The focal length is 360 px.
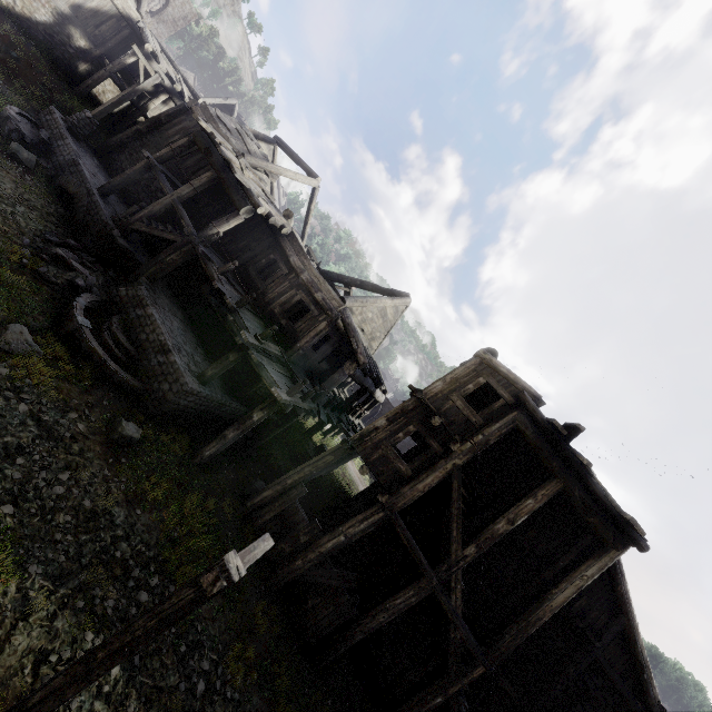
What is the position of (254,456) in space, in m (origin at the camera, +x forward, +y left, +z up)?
(13.62, 3.89, -3.85)

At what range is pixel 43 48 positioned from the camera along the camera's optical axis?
1911 centimetres

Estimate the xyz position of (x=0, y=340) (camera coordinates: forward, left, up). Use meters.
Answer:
(8.29, 8.28, 0.35)

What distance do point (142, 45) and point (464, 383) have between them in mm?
27164

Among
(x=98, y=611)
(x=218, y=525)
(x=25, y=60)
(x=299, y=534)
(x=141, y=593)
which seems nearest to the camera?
(x=98, y=611)

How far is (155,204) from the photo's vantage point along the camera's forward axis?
13828 millimetres

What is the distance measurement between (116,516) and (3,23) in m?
24.4

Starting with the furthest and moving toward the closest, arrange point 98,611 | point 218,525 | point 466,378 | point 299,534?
point 466,378, point 299,534, point 218,525, point 98,611

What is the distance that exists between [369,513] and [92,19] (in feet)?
94.7

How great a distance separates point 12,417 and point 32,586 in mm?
3475

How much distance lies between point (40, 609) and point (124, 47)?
92.7 ft

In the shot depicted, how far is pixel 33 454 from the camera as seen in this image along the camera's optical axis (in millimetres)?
7445

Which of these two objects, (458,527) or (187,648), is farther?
(458,527)

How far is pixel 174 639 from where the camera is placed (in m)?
7.49

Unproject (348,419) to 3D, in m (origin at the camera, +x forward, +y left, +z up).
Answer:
(20.02, 0.41, -3.60)

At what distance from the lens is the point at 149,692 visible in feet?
21.6

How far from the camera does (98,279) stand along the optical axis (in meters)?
12.3

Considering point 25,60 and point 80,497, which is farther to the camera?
point 25,60

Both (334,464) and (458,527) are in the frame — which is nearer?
(458,527)

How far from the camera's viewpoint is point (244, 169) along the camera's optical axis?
1295cm

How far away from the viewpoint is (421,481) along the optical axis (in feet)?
36.1

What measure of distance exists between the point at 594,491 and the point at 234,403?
1200cm

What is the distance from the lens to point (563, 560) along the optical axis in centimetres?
1197
